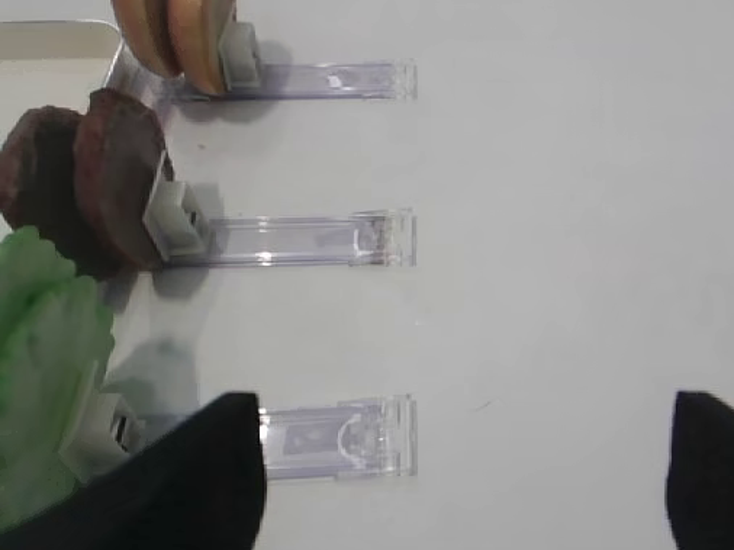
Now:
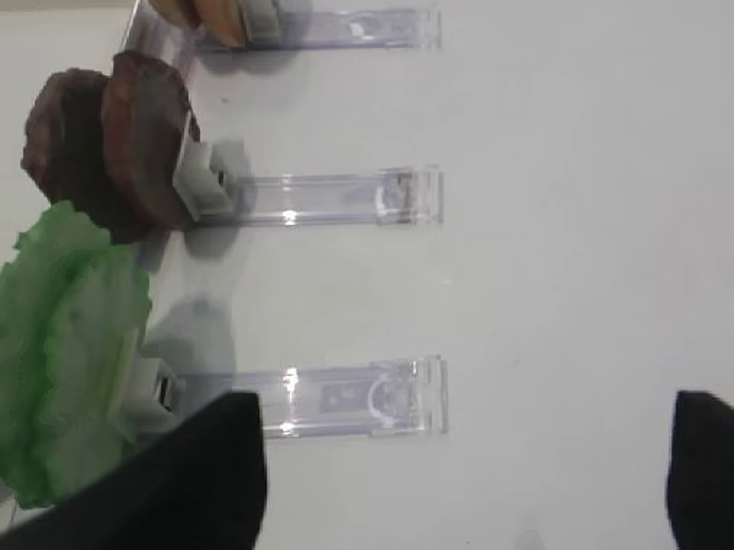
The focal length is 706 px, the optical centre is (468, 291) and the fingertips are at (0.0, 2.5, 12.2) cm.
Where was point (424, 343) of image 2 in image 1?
[396, 380]
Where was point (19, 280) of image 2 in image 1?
out of view
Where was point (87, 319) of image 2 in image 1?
[45, 345]
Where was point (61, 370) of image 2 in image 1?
[14, 395]
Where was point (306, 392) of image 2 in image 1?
[271, 433]
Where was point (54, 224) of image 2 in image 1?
[17, 248]
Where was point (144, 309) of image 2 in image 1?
[106, 346]
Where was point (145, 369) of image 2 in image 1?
[103, 404]
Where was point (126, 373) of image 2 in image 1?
[82, 407]
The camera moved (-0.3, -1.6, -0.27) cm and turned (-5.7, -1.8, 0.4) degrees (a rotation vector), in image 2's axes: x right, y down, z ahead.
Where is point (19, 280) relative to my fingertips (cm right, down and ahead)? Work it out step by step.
Match in image 1: out of view, so can't triangulate
Depth ~ 24.8 cm
Right of the camera ~ -15.6 cm
Down from the camera ~ -0.4 cm
From the fingertips = (right, down, depth) - fingertips = (-15.6, -0.4, 24.8) - (0.0, 2.5, 12.2) = (-15.6, -2.9, 12.6) cm
Between the fingers? no
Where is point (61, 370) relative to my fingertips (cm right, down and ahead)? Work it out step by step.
Match in image 1: (14, 395)
Lens distortion: small
Without the rotation = (14, 395) rotated by (5.7, 1.8, -0.4) degrees = (49, 326)
Disparity in y = 326 - 370 = -44 px
Pixels from centre = 326 - 291 = 35 px
Depth = (focal length * move down - pixels from centre * move ahead) / disparity = (706 * (-1.6) - 35 * (-0.27)) / (-44) = (-1129.6 - (-9.45)) / (-44) = -1120.15 / (-44) = 25.5 cm
Right of the camera ~ -14.5 cm
Down from the camera ~ 2.8 cm
From the fingertips = (right, down, depth) - fingertips = (-14.5, 2.8, 25.5) - (0.0, 2.5, 12.2) = (-14.5, 0.3, 13.3) cm
Between the fingers? no
